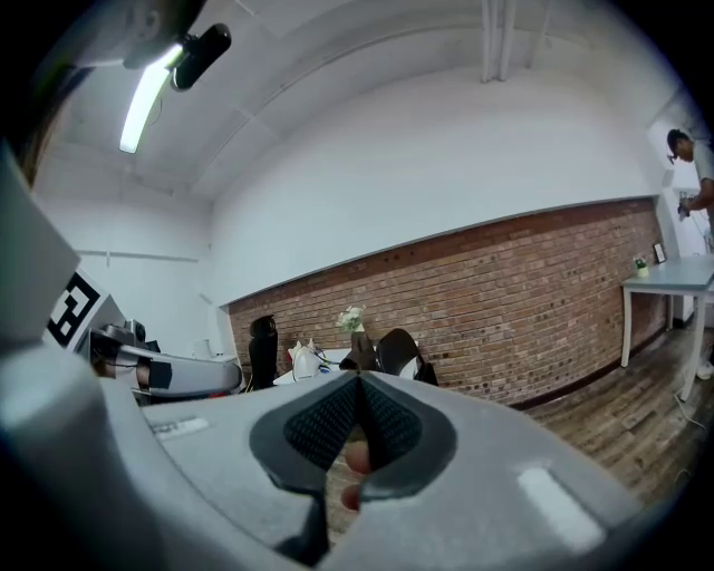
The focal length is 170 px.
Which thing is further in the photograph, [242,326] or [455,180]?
[242,326]

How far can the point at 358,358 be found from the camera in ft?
2.244

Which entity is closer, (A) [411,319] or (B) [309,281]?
(A) [411,319]

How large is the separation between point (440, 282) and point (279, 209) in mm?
1503

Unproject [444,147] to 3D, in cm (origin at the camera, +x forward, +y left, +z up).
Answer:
(91.1, -58.6, 95.3)

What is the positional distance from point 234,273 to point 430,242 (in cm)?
202.0

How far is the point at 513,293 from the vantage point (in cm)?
89.1

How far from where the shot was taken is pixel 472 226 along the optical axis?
91.4 cm

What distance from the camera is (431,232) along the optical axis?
973 millimetres

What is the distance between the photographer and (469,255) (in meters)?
1.006

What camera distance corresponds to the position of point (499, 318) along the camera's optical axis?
927mm

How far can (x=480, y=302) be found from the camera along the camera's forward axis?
978mm

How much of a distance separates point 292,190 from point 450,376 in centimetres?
198.8

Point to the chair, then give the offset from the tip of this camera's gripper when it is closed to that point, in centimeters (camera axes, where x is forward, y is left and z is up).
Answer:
[403, 350], offset (68.3, -22.0, -27.2)

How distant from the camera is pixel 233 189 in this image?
5.751 ft

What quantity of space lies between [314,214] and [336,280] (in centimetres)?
56.4

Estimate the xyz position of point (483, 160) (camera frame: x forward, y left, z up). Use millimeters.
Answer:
(822, -821, 832)
